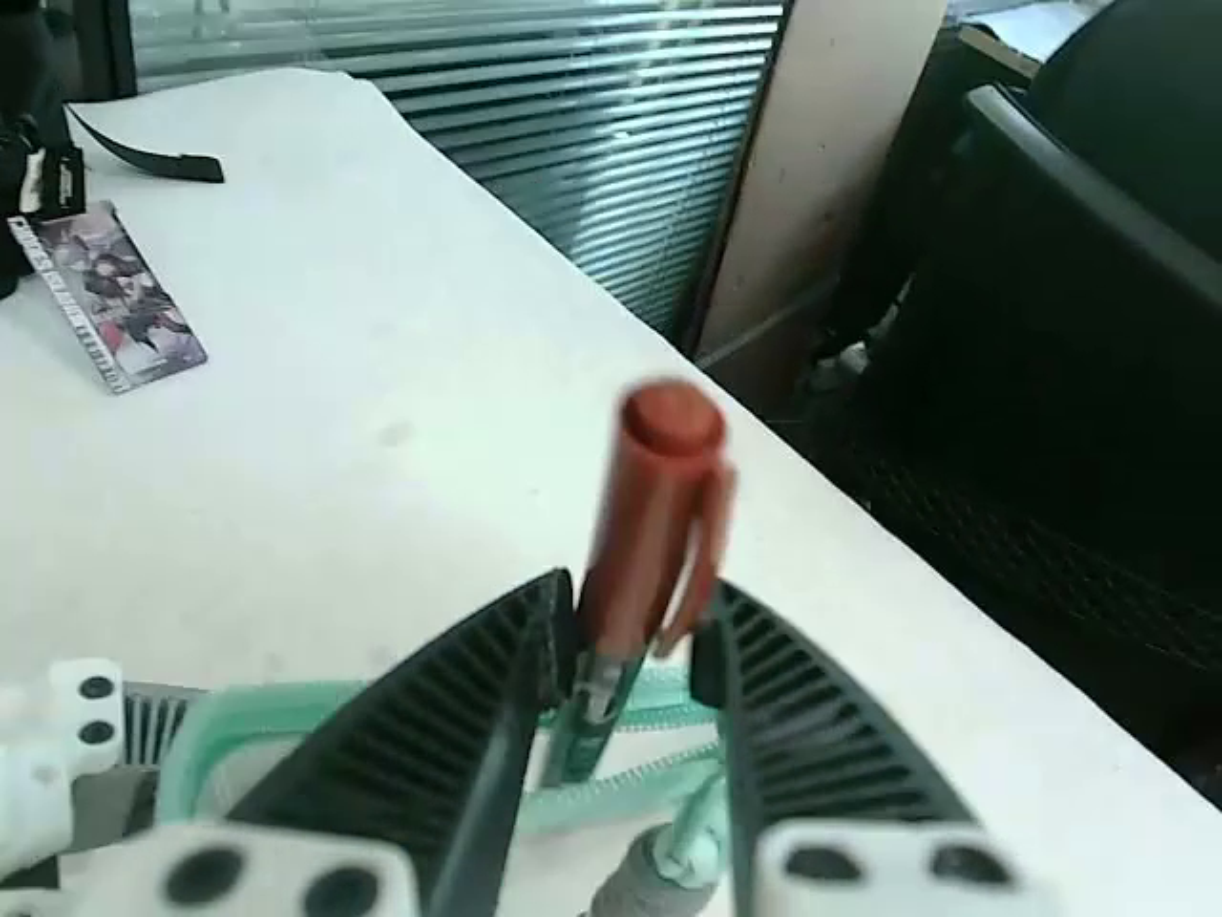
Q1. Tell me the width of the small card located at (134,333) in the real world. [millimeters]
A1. 43 millimeters

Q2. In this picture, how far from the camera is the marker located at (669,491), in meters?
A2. 0.108 meters

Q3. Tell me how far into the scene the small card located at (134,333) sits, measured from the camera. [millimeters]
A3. 392 millimeters

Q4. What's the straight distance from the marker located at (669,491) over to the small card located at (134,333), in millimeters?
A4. 363 millimeters

